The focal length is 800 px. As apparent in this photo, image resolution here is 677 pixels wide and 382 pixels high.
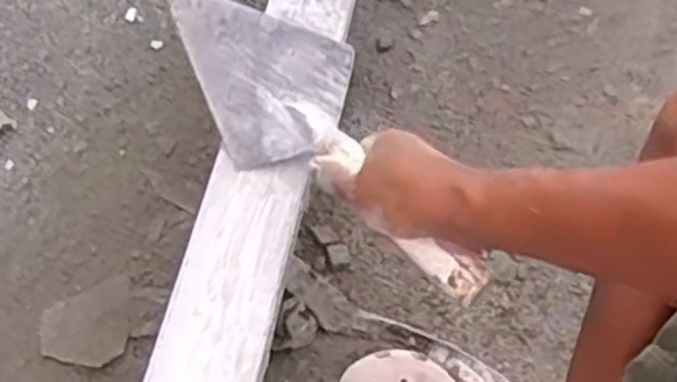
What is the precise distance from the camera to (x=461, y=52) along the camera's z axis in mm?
977

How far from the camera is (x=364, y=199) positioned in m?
0.522

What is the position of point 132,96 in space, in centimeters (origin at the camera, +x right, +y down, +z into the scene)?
(-23.8, -11.0, 93.1)

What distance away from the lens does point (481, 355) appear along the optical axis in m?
0.787

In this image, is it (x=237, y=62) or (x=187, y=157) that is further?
(x=187, y=157)

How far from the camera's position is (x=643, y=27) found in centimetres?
98.1

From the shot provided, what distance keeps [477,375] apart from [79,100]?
1.759 feet

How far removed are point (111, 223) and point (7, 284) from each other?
11.7cm

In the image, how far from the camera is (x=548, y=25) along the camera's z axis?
3.275 ft

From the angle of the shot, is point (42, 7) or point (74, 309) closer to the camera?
point (74, 309)

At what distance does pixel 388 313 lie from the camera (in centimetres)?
81.0

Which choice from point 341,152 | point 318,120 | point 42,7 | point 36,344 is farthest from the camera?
point 42,7

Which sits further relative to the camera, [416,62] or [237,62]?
[416,62]

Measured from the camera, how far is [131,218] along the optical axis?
33.49 inches

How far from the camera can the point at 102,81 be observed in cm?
93.9

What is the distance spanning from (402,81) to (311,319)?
1.055 ft

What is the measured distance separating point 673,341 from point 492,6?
2.023 feet

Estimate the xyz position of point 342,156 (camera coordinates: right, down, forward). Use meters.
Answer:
(0.003, -0.025, 0.566)

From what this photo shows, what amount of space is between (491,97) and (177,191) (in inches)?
14.83

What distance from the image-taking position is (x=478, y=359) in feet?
2.575

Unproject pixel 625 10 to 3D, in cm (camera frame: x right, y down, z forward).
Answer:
(36.0, -22.6, 99.7)

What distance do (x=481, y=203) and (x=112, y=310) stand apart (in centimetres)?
46.6

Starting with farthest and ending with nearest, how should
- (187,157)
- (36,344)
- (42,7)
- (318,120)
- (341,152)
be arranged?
(42,7) > (187,157) > (36,344) > (318,120) > (341,152)
